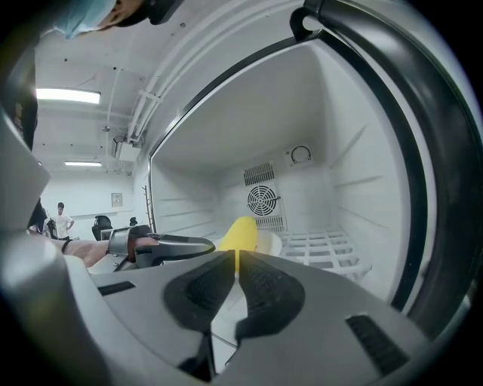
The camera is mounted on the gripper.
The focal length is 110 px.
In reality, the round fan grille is 0.081 meters wide.
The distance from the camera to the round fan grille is 0.295 meters.
